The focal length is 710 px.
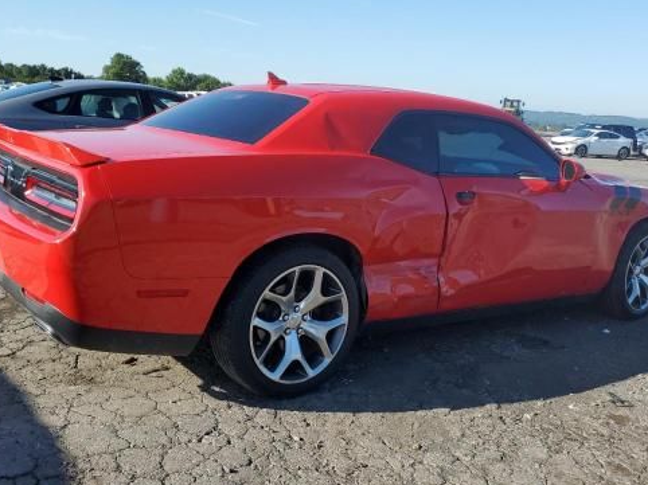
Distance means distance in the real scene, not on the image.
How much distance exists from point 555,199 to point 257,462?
8.49 ft

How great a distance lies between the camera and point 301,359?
3458 mm

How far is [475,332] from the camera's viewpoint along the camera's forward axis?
467 cm

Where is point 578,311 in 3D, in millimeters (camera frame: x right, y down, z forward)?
(1933, 520, 5427)

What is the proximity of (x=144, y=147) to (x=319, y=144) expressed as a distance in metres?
0.86

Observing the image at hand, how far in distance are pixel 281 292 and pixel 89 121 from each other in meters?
5.20

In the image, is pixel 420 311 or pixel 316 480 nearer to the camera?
pixel 316 480

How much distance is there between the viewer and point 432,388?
12.2 ft

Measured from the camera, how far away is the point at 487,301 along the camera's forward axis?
13.9 feet

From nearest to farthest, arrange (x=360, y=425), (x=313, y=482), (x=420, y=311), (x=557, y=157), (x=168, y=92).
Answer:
(x=313, y=482), (x=360, y=425), (x=420, y=311), (x=557, y=157), (x=168, y=92)

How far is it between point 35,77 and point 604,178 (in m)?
82.1

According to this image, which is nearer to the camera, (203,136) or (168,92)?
(203,136)

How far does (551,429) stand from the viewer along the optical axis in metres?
3.41

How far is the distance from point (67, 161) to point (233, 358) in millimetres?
1126

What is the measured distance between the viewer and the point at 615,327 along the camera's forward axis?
5.09 m

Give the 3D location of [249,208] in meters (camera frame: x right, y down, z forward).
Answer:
(-0.33, -0.15, 3.11)

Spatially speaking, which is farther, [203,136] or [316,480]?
[203,136]

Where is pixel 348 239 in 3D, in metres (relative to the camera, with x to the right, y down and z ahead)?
(0.12, -0.01, 3.47)

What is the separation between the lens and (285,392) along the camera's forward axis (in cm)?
344

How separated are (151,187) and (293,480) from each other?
1298 mm

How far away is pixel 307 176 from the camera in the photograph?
3338 mm

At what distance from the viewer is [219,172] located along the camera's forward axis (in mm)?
3086

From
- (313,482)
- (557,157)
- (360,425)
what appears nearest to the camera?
(313,482)
